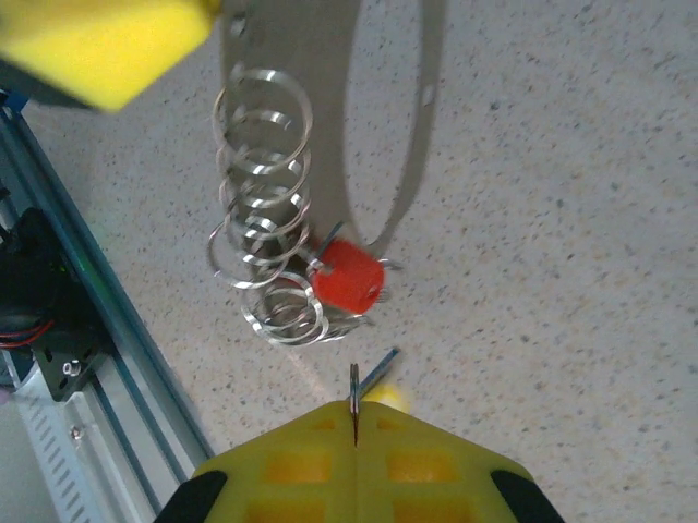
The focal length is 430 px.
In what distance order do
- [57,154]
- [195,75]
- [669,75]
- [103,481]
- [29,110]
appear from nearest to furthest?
[669,75] < [103,481] < [195,75] < [57,154] < [29,110]

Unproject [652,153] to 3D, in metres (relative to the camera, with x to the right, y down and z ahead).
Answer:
(0.152, -0.057, 0.213)

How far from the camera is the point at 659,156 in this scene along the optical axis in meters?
0.21

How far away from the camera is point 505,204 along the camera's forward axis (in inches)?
9.38

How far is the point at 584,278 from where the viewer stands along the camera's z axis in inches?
8.44

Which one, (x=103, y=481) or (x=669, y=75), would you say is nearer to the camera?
(x=669, y=75)

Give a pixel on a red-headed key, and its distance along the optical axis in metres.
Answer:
(349, 275), 0.143 metres

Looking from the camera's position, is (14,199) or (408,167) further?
(14,199)

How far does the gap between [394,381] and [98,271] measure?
29.1cm

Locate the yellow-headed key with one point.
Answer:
[390, 397]

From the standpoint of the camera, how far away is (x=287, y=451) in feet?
0.23

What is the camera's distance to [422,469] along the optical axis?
0.07 metres

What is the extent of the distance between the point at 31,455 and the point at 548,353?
0.42 meters

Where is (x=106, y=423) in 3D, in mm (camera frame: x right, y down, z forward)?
(-191, 123, 330)

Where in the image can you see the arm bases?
(104, 360)

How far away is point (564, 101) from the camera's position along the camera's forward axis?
23.7cm

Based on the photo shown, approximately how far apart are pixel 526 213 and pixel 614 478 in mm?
134

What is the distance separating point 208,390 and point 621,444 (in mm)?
245

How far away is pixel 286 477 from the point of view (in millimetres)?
72

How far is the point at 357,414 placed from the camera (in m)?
0.08
